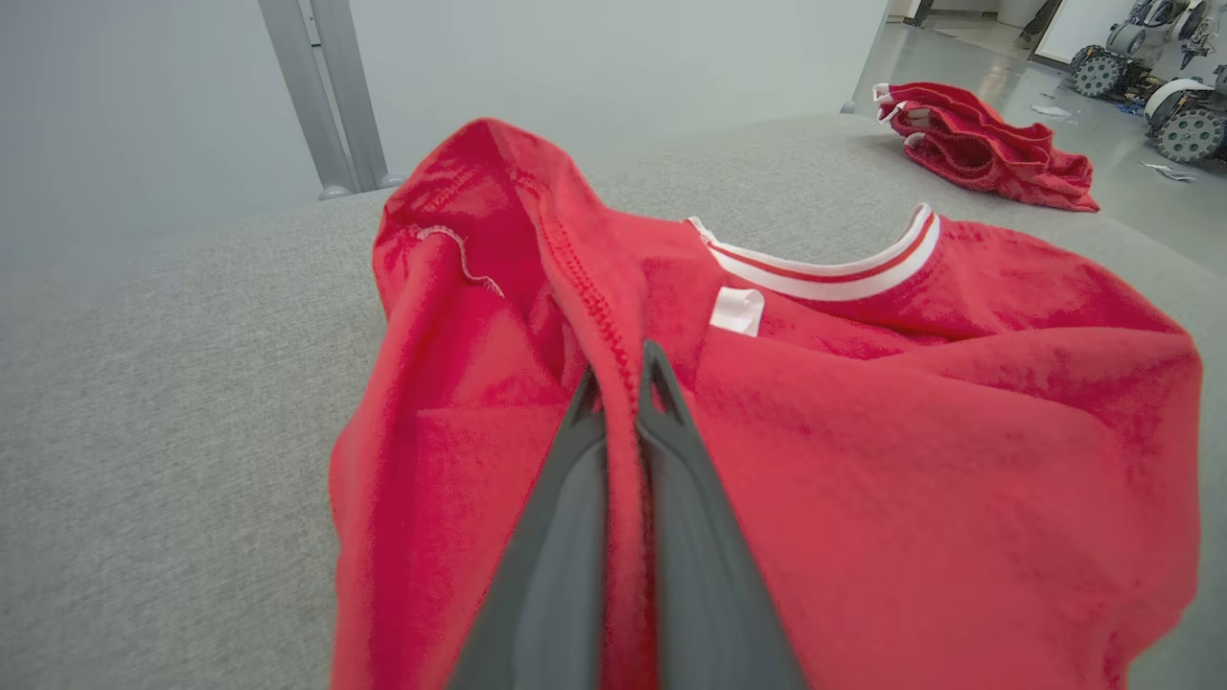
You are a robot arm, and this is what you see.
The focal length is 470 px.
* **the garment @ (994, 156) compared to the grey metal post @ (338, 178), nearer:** the garment
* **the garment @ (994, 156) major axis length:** 192 mm
